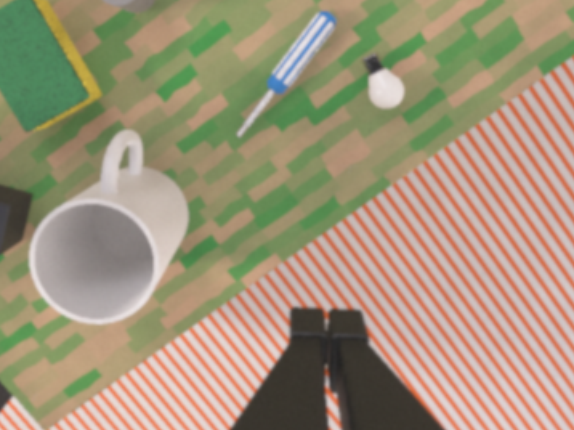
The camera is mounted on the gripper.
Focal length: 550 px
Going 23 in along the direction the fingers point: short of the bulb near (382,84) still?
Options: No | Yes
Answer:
No
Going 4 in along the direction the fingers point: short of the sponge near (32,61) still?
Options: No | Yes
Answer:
Yes
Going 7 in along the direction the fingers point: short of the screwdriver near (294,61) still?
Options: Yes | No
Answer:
Yes
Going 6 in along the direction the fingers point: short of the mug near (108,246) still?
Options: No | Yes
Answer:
Yes
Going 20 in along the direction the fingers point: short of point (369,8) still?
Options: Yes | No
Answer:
No
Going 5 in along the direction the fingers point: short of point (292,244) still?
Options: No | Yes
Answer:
Yes
